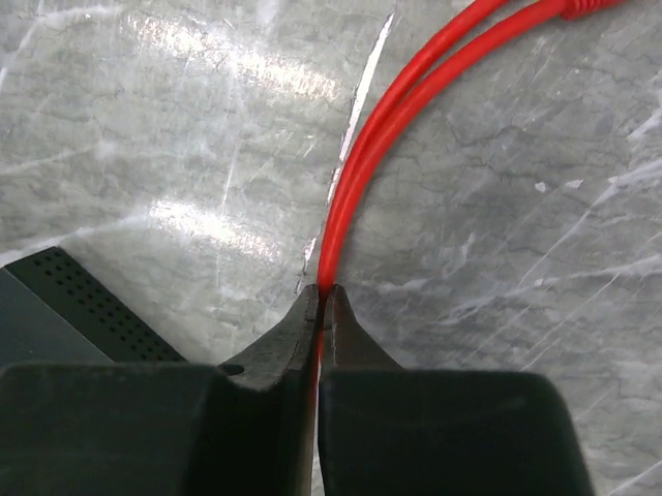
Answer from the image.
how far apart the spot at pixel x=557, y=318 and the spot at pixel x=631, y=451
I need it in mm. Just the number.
72

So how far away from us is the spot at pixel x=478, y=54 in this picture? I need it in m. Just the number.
0.123

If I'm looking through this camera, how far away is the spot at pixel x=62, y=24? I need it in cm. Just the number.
13.5

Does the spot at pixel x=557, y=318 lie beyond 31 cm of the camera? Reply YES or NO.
NO

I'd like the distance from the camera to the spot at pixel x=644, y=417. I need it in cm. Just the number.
16.4

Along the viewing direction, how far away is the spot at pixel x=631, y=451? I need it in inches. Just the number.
6.6

